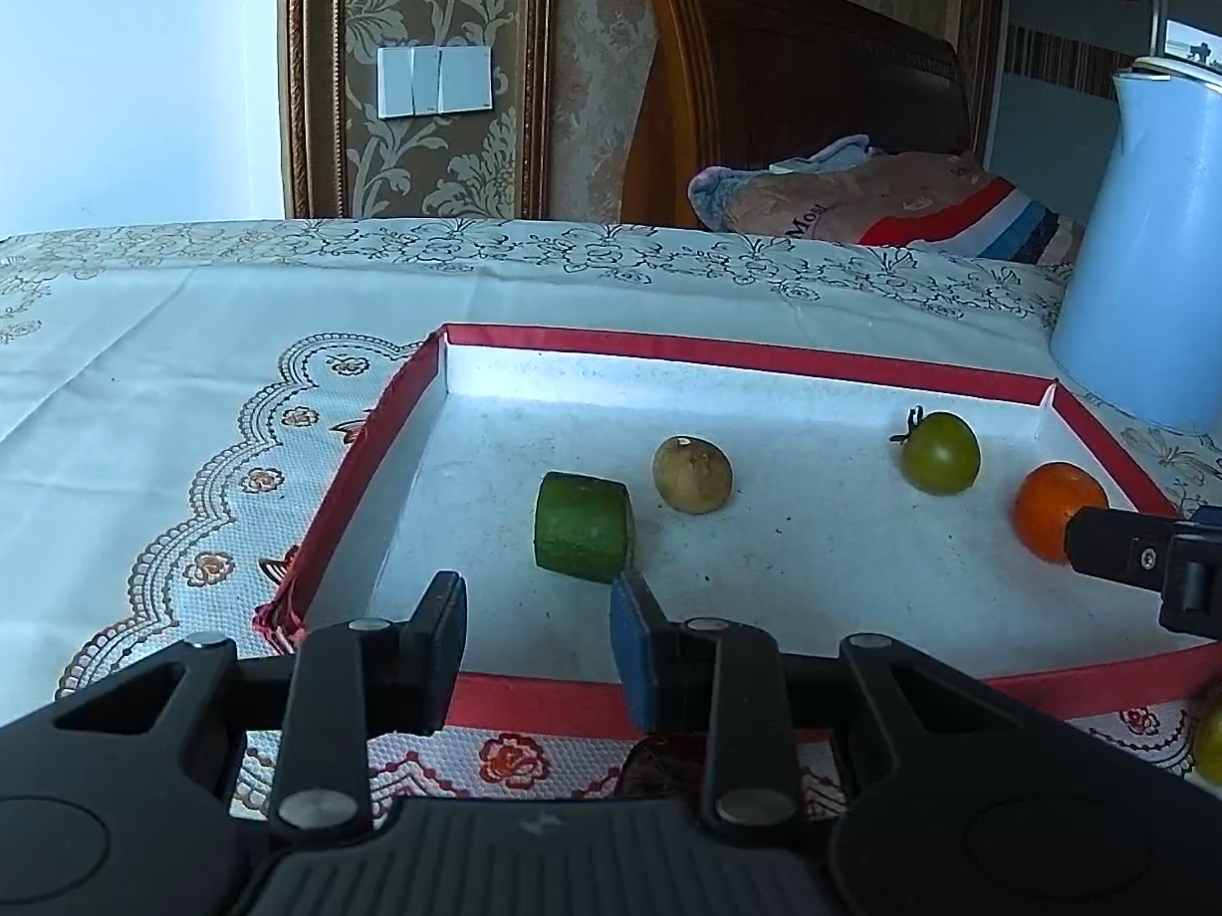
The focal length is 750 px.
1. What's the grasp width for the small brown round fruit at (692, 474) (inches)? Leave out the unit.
1.2
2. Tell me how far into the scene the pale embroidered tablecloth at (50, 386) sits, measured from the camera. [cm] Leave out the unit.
33.4
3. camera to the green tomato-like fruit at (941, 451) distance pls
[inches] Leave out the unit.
10.7
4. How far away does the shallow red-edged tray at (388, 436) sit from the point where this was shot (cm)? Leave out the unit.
26.8
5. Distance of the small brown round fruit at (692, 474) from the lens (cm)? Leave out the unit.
26.3
